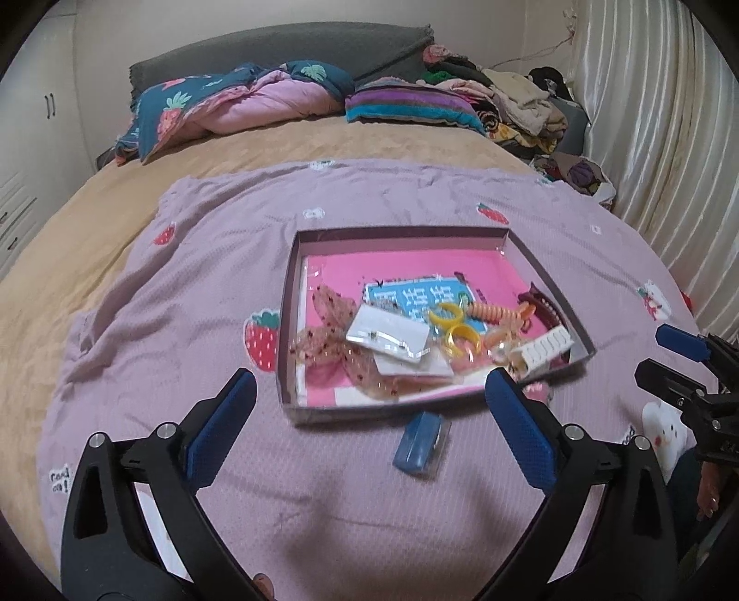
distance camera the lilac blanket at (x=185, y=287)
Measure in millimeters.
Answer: 292 mm
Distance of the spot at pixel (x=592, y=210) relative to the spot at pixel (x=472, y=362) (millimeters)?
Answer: 621 mm
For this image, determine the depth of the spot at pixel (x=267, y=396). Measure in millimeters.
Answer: 224 mm
